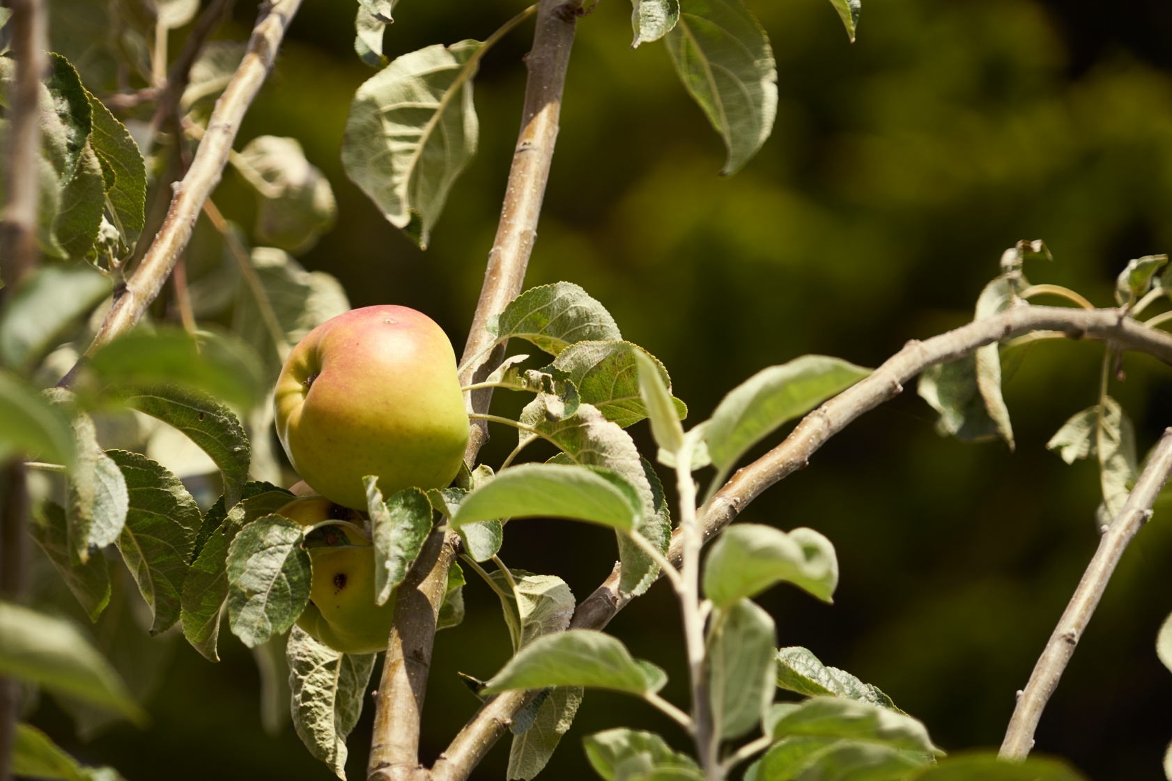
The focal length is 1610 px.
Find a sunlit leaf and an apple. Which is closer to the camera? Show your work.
Sunlit leaf: pixel (725, 60), depth ≈ 67.9 cm
Apple: pixel (371, 404), depth ≈ 55.4 cm
Compare the depths: 55.4 < 67.9
Closer: apple
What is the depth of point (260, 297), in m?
0.921
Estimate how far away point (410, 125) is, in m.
0.688
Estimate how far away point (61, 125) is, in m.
0.533
